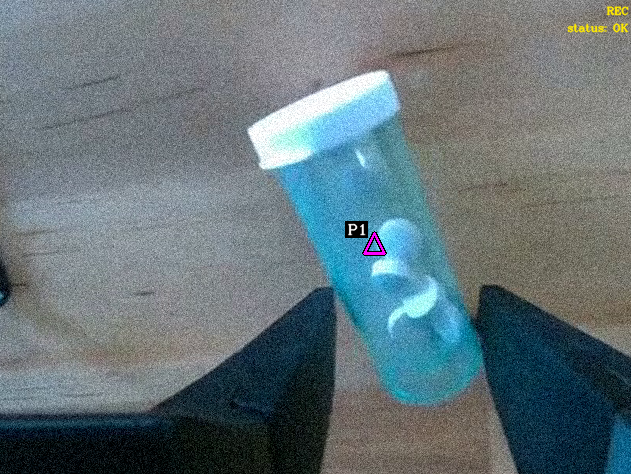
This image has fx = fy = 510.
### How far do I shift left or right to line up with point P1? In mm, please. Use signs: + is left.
+9

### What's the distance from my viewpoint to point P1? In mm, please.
93

